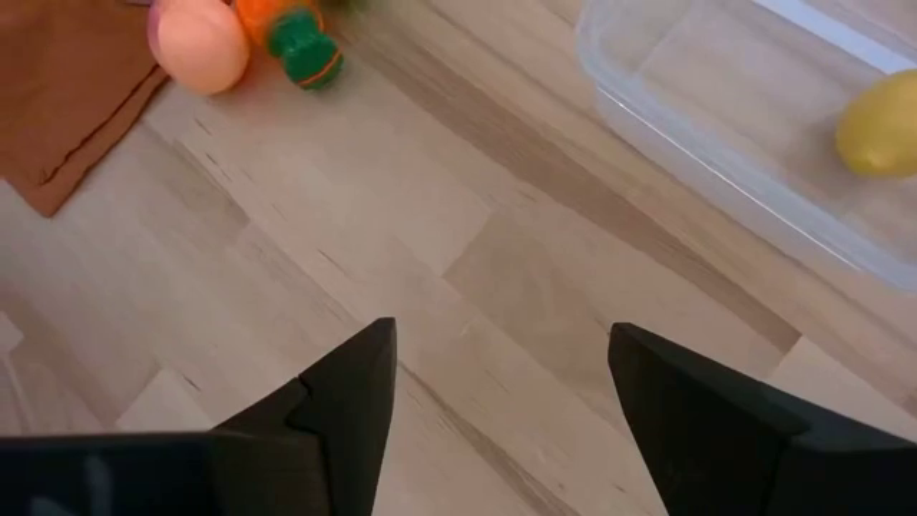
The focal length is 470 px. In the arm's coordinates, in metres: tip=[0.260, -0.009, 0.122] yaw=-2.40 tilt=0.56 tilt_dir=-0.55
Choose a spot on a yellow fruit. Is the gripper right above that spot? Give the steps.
Yellow fruit: at (877, 129)
Going straight down, the gripper lands at: (519, 341)
Gap right in the picture ≈ 0.157 m
Gap up in the picture ≈ 0.090 m
Picture right, in the arm's axes = (cos(yaw), sin(yaw)) = (cos(-2.40), sin(-2.40)) = (-0.737, -0.675)
Picture up, in the arm's axes = (-sin(yaw), cos(yaw)) = (0.675, -0.737)
Move = gap right × picture right + gap up × picture up = 0.157 × (-0.737, -0.675) + 0.090 × (0.675, -0.737) = (-0.055, -0.172) m
Goal = tip + move = (0.260, -0.009) + (-0.055, -0.172) = (0.205, -0.181) m
Length of the move = √((-0.055)² + (-0.172)²) = 0.181 m
Lined up (within 0.02 m)? 0.181 ≥ 0.02, so no
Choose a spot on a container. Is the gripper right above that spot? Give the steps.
Container: at (731, 76)
Going straight down, the gripper lands at: (519, 341)
Gap right in the picture ≈ 0.114 m
Gap up in the picture ≈ 0.138 m
Picture right, in the arm's axes = (cos(yaw), sin(yaw)) = (cos(-2.40), sin(-2.40)) = (-0.737, -0.675)
Picture up, in the arm's axes = (-sin(yaw), cos(yaw)) = (0.675, -0.737)
Move = gap right × picture right + gap up × picture up = 0.114 × (-0.737, -0.675) + 0.138 × (0.675, -0.737) = (0.009, -0.179) m
Goal = tip + move = (0.260, -0.009) + (0.009, -0.179) = (0.269, -0.188) m
Length of the move = √(0.009² + (-0.179)²) = 0.179 m
Lined up (within 0.02 m)? 0.179 ≥ 0.02, so no
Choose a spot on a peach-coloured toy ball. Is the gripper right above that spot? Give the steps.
Peach-coloured toy ball: at (198, 43)
Going straight down, the gripper lands at: (519, 341)
Gap right in the picture ≈ -0.160 m
Gap up in the picture ≈ 0.152 m
Picture right, in the arm's axes = (cos(yaw), sin(yaw)) = (cos(-2.40), sin(-2.40)) = (-0.737, -0.675)
Picture up, in the arm's axes = (-sin(yaw), cos(yaw)) = (0.675, -0.737)
Move = gap right × picture right + gap up × picture up = -0.160 × (-0.737, -0.675) + 0.152 × (0.675, -0.737) = (0.221, -0.004) m
Goal = tip + move = (0.260, -0.009) + (0.221, -0.004) = (0.481, -0.013) m
Length of the move = √(0.221² + (-0.004)²) = 0.221 m
Lined up (within 0.02 m)? 0.221 ≥ 0.02, so no
